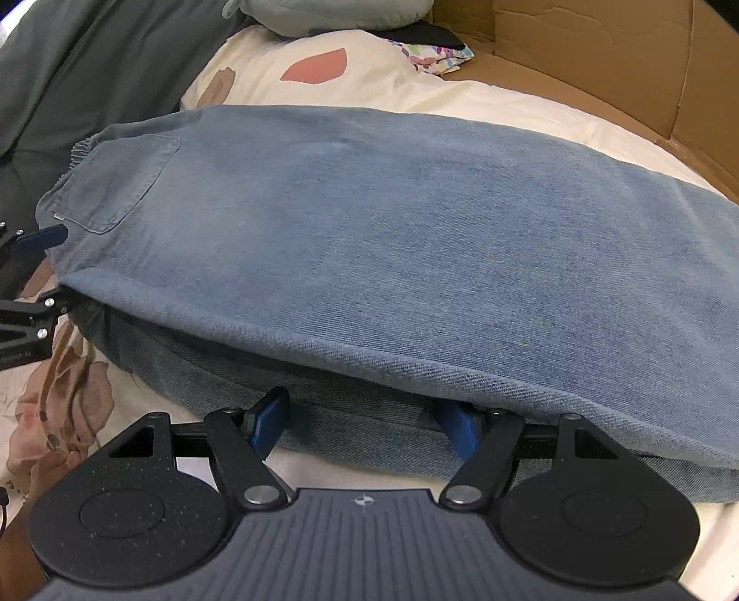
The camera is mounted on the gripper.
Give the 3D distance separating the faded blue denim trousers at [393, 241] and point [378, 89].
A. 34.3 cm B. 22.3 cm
B

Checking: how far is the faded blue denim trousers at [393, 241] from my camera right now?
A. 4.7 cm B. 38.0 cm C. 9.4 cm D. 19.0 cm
D

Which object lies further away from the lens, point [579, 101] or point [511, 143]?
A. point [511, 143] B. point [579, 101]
B

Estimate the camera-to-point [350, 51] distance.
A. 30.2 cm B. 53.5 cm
A

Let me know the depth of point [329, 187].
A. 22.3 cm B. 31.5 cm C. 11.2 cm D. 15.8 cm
A

